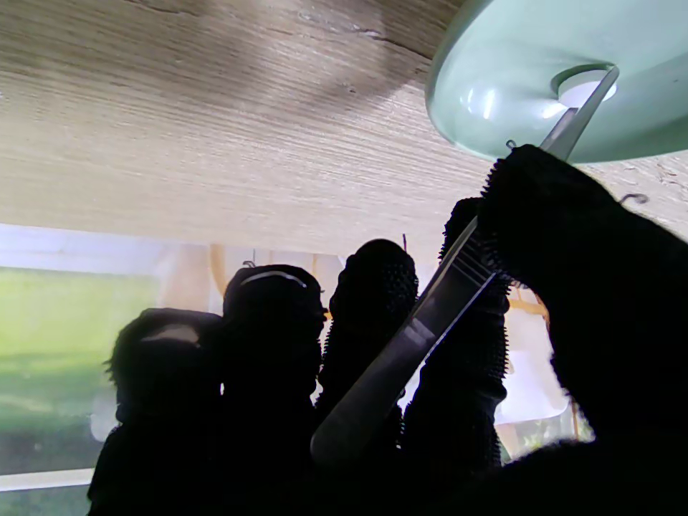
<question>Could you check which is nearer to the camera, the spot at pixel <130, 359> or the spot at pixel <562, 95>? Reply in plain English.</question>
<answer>The spot at pixel <130, 359>, it seems.</answer>
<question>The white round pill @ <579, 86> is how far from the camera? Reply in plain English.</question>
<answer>It's roughly 10.5 centimetres from the lens.</answer>
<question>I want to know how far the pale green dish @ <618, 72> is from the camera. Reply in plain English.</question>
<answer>Close to 10.2 centimetres.</answer>
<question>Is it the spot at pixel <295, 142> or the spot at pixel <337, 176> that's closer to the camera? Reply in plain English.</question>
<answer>Should be the spot at pixel <295, 142>.</answer>
